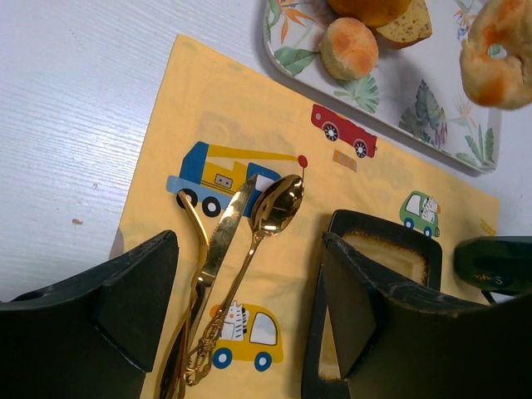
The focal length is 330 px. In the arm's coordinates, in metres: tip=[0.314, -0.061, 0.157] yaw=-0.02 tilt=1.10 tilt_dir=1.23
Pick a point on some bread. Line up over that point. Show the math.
Bread: at (347, 46)
Spot straight below the gripper: (164, 239)
Offset right in the image ≈ 0.165 m
Offset up in the image ≈ 0.199 m
Image right, in the arm's axes = (cos(yaw), sin(yaw)) = (cos(-0.02), sin(-0.02)) = (1.000, -0.020)
Image up, in the arm's axes = (-sin(yaw), cos(yaw)) = (0.020, 1.000)
Move = offset right * image right + offset up * image up = 0.165 * (1.000, -0.020) + 0.199 * (0.020, 1.000) = (0.169, 0.196) m
Goal = tip + move = (0.314, -0.061) + (0.169, 0.196) = (0.483, 0.135) m
Distance to move = sqrt(0.169^2 + 0.196^2) = 0.259 m
Lined up to begin with (within 0.02 m)? 0.259 >= 0.02, so no
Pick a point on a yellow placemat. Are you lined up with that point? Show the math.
Yellow placemat: at (219, 111)
Spot straight below the gripper: (164, 239)
Offset right in the image ≈ 0.044 m
Offset up in the image ≈ 0.118 m
Image right, in the arm's axes = (cos(yaw), sin(yaw)) = (cos(-0.02), sin(-0.02)) = (1.000, -0.020)
Image up, in the arm's axes = (-sin(yaw), cos(yaw)) = (0.020, 1.000)
Move = offset right * image right + offset up * image up = 0.044 * (1.000, -0.020) + 0.118 * (0.020, 1.000) = (0.046, 0.117) m
Goal = tip + move = (0.314, -0.061) + (0.046, 0.117) = (0.360, 0.056) m
Distance to move = sqrt(0.046^2 + 0.117^2) = 0.126 m
Lined up (within 0.02 m)? 0.126 >= 0.02, so no
